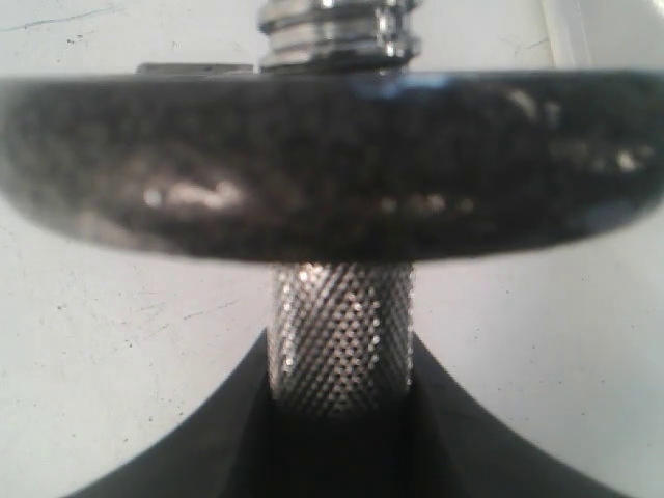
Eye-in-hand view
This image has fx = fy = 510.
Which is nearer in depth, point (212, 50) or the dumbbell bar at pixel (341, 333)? Between point (212, 50) and the dumbbell bar at pixel (341, 333), the one that comes first in depth is the dumbbell bar at pixel (341, 333).
